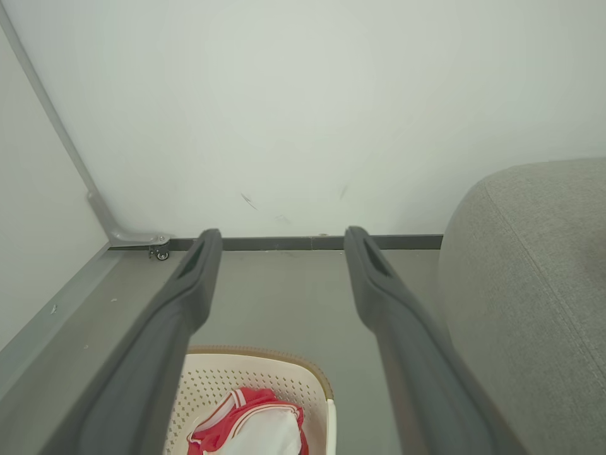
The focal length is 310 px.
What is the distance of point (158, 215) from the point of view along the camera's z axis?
3.161 ft

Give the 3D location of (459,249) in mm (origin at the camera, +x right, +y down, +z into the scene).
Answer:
(227, 32, 488)

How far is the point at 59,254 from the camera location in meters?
0.792

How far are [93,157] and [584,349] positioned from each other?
1082 millimetres

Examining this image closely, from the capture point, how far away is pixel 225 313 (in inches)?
30.73

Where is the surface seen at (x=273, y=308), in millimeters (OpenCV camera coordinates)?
(-75, 201, 781)

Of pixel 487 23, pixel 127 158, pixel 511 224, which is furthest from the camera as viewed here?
pixel 127 158

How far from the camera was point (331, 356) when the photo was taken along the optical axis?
66.3cm

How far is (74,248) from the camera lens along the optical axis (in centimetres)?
84.2

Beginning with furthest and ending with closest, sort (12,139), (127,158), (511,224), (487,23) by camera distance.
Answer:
(127,158)
(12,139)
(487,23)
(511,224)

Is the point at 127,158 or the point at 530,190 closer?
the point at 530,190

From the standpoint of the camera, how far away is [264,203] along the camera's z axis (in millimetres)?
880

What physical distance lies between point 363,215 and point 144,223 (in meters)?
0.696

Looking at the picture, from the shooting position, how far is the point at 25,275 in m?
0.696

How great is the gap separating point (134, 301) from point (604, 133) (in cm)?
115.8

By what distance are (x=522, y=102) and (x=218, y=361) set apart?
2.461 feet

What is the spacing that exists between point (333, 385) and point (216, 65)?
28.10 inches

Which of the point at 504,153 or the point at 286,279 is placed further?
the point at 286,279

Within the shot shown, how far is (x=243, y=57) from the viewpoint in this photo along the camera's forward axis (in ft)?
2.181

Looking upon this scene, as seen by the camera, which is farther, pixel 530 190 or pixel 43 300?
pixel 43 300

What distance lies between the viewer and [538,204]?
39.1 centimetres

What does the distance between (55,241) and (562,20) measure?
121.0 cm

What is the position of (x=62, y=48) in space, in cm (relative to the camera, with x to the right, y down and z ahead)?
(-59.4, -44.6, 69.6)
